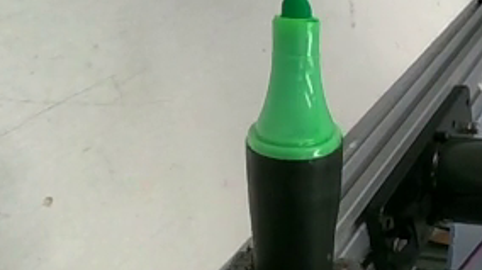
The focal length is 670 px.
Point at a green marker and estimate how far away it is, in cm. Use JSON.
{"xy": [294, 208], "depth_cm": 11.0}
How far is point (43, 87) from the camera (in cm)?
19.2
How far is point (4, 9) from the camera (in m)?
0.179
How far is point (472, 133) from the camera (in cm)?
55.9
